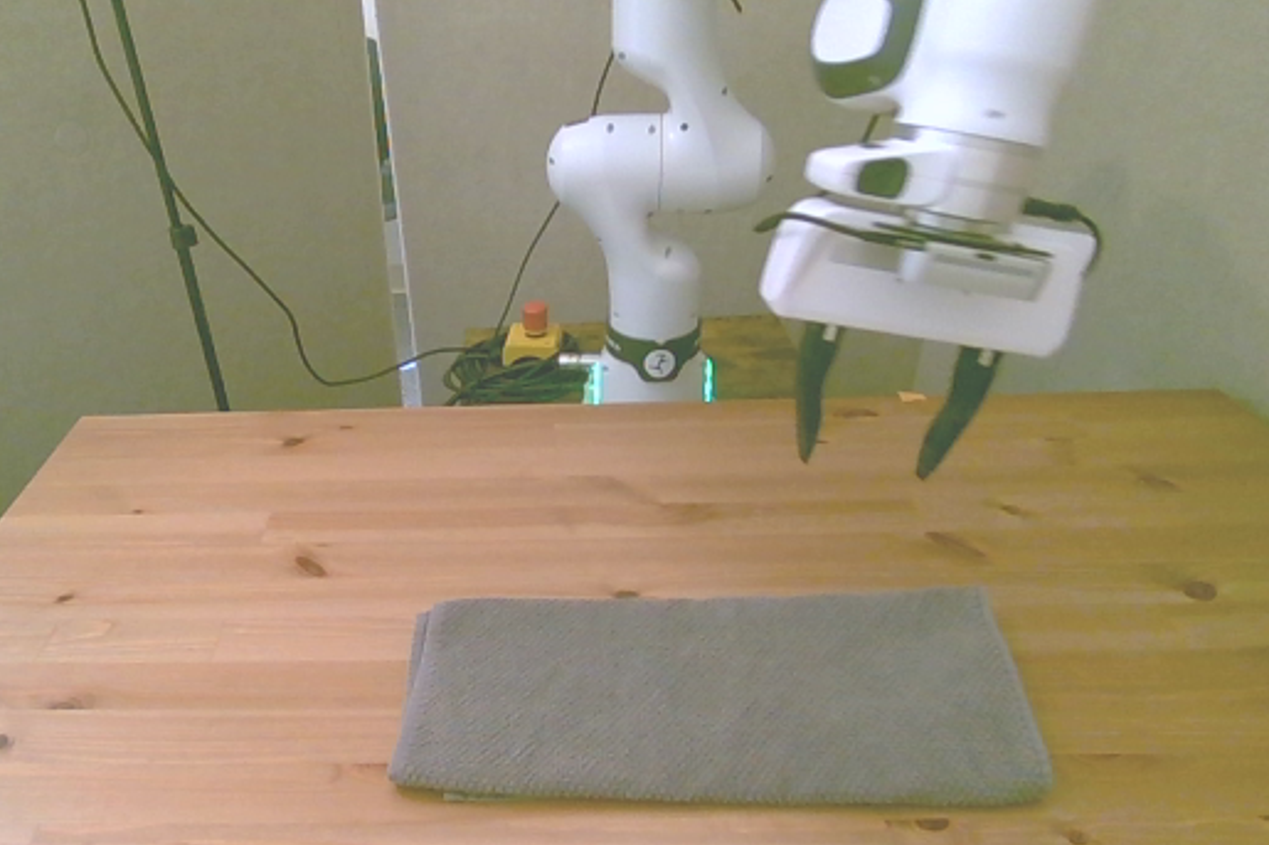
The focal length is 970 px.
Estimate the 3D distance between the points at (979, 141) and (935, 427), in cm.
19.4
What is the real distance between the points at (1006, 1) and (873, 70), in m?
0.083
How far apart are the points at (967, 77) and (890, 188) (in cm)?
7.1
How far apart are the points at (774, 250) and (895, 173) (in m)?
0.086
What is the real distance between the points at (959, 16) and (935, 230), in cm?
11.9
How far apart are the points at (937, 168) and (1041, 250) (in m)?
0.098
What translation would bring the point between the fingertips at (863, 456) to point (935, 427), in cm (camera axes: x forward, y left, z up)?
-1.2, -4.5, 2.0
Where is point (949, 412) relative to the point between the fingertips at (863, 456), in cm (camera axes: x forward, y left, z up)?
-2.4, -4.9, 2.9
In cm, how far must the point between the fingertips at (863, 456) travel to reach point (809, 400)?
6.6
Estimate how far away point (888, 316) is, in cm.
62.2
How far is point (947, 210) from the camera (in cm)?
57.6
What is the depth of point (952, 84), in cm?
56.4
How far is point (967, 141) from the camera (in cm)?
56.1
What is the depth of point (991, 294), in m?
0.618
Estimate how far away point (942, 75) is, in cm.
56.9
